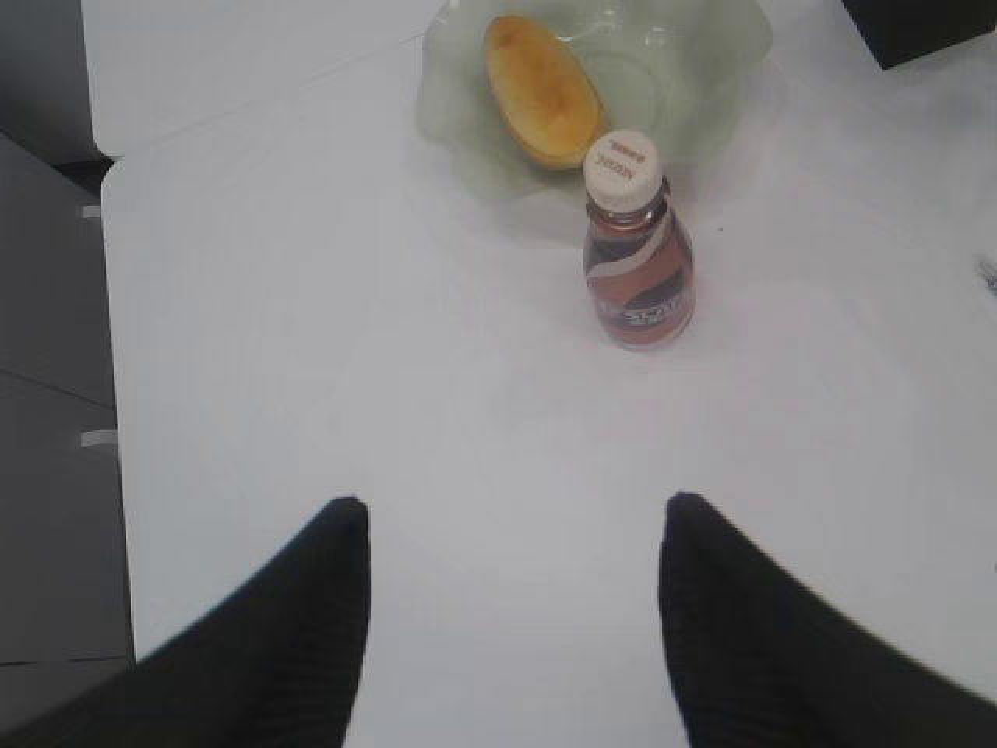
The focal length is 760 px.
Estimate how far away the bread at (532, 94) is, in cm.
46.3
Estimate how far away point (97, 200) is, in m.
1.467
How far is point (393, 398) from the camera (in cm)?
49.2
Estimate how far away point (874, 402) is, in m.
0.421
